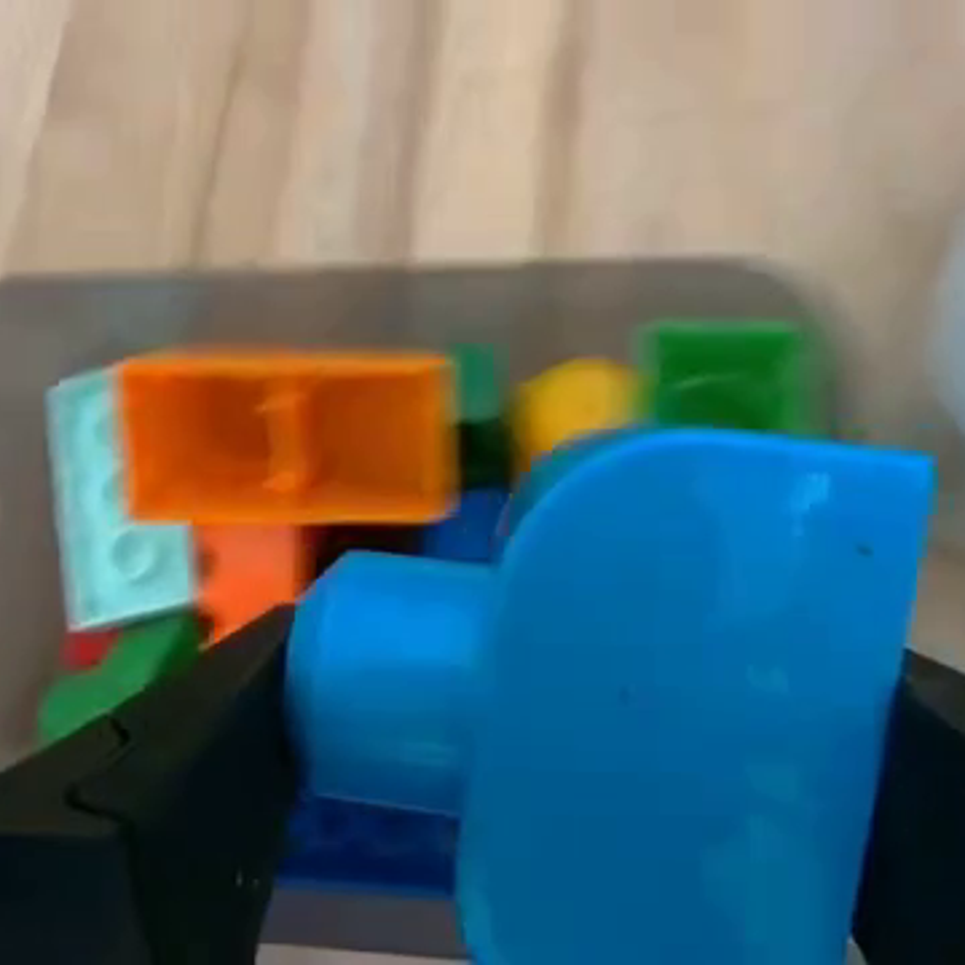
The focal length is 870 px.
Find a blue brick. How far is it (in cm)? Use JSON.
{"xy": [127, 558], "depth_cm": 20.4}
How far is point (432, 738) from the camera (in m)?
0.08
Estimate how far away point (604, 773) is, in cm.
7.9
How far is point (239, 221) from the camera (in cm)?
28.2
